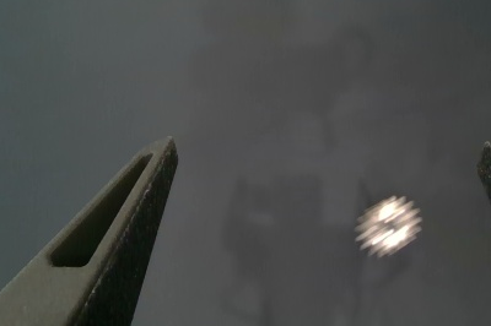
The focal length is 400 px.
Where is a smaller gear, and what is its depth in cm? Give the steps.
Pixel: (389, 224)
Edge pixels: (359, 245), (414, 208)
Span in the image = √((414 − 359)² + (245 − 208)²) = 66 px
Actual span ≈ 5.8 cm
Distance from the camera = focal length × actual span / span in the image = 400 × 5.8 / 66 = 35.2 cm
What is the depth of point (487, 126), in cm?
35.0
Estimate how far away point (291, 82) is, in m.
0.347
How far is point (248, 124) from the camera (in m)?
0.347
